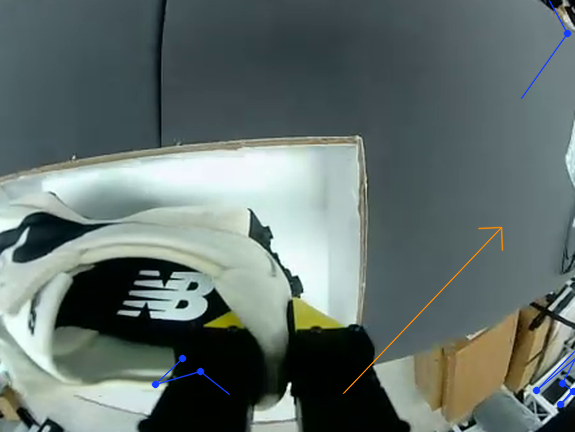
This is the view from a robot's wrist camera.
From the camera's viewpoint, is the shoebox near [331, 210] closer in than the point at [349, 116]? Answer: yes
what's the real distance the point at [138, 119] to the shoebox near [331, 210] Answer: Between the point at [138, 119] and the shoebox near [331, 210], the distance is 23.0 cm.
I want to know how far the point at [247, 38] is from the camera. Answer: The distance between the lens and the point at [247, 38] is 25.3 cm.
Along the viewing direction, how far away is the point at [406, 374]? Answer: Seen from the camera, the point at [406, 374] lies at a depth of 142.6 cm.
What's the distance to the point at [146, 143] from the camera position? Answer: The distance between the lens and the point at [146, 143] is 26.7 cm.
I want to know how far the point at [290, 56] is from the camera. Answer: The point at [290, 56] lies at roughly 26.3 cm from the camera.
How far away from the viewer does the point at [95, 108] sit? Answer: In camera coordinates, the point at [95, 108] has a depth of 24.8 cm.
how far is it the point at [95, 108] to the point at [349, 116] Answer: The distance from the point at [95, 108] to the point at [349, 116] is 29.9 cm.
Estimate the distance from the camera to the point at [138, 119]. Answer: The camera sees the point at [138, 119] at a depth of 25.9 cm.
